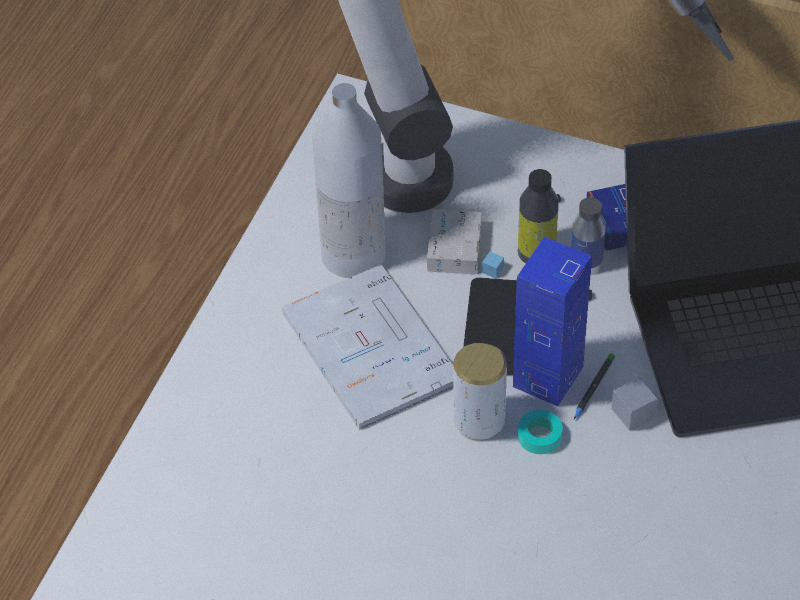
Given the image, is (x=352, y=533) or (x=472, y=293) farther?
(x=472, y=293)

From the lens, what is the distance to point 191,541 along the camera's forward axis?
2530 mm

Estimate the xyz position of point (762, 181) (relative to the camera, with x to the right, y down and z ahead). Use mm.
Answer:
(473, -154, 2696)

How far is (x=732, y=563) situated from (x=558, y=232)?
1.849ft

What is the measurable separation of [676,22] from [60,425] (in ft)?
4.70

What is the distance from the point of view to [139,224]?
13.476 feet

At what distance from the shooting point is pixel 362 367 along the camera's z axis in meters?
2.68

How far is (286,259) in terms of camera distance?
2813 mm

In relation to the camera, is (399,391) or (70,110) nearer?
(399,391)

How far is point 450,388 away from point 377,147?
0.33m

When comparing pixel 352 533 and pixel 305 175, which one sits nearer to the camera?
pixel 352 533

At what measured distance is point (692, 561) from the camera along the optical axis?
249.7cm

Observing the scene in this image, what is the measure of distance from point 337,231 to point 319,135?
0.16 metres

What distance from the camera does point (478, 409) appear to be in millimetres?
2563

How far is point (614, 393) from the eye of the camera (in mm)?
2613

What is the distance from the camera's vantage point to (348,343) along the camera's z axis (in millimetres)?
2702

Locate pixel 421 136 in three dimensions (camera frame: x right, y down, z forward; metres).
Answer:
(0.029, -0.218, 2.759)
